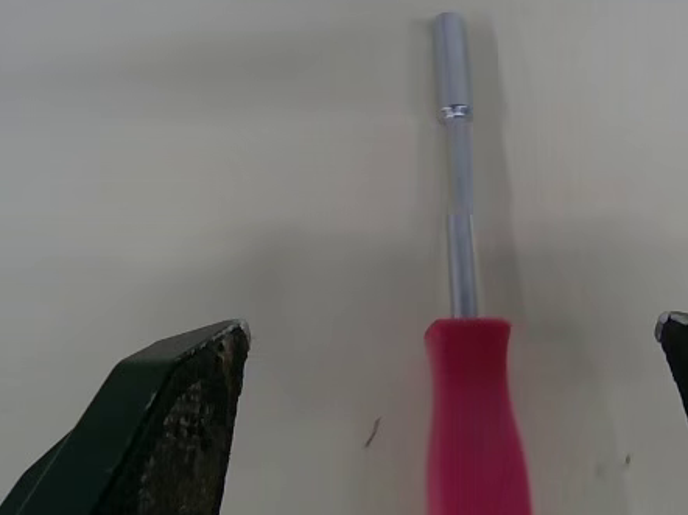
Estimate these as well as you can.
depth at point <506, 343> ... 11.8 cm.
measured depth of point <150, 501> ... 6.6 cm.
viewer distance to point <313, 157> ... 14.9 cm.
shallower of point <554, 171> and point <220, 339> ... Point <220, 339>.
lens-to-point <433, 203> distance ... 14.5 cm.
